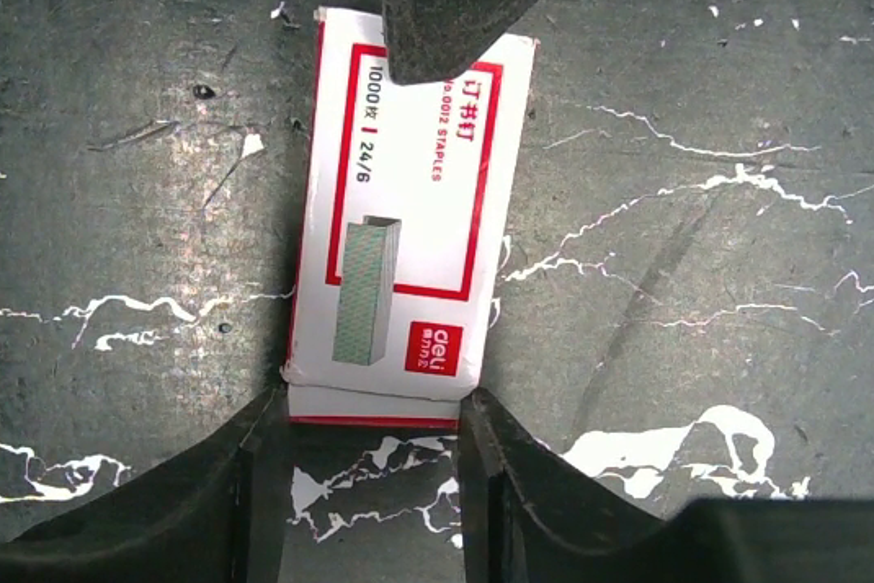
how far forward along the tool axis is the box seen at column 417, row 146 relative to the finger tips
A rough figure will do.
Along the tool axis, the box seen at column 417, row 146 sits beyond the tool tip by 1 in.
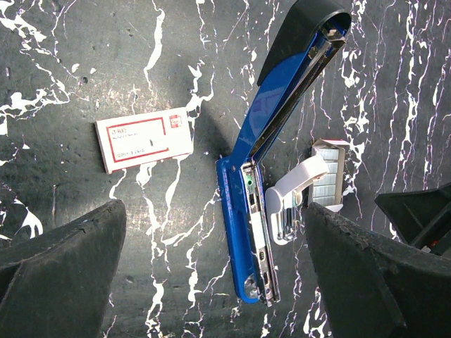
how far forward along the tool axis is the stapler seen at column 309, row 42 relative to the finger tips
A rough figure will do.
Along the tool axis, the stapler seen at column 309, row 42 sits beyond the tool tip by 3 in.
